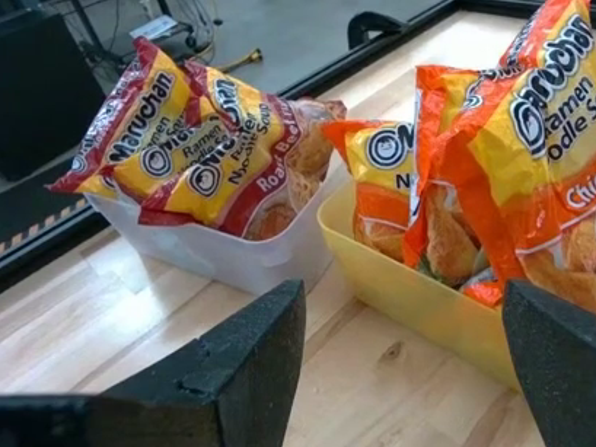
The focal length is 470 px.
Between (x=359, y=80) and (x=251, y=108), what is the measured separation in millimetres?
274

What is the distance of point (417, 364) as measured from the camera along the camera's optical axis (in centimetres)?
26.0

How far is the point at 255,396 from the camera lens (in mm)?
74

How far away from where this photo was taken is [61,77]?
2326 millimetres

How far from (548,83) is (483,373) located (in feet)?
0.51

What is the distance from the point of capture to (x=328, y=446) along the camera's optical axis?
242mm

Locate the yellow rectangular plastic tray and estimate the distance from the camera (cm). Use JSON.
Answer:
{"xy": [477, 332], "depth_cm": 22.1}

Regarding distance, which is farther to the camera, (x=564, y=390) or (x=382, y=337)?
(x=382, y=337)

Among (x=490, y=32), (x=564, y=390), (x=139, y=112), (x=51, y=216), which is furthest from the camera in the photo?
(x=51, y=216)

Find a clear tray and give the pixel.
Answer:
[220, 248]

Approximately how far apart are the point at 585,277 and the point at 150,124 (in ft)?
1.00

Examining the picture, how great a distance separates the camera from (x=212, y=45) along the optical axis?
3116mm

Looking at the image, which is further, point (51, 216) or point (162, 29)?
point (162, 29)

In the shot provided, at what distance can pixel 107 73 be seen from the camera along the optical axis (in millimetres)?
2985

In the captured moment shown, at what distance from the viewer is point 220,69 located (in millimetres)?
2832

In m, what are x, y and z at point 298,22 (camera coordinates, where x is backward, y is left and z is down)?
(-3.182, -0.007, -1.354)

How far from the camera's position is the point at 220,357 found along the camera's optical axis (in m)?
0.07

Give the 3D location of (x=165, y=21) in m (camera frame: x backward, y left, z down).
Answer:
(-3.229, 0.861, -1.338)

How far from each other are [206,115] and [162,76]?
0.144ft
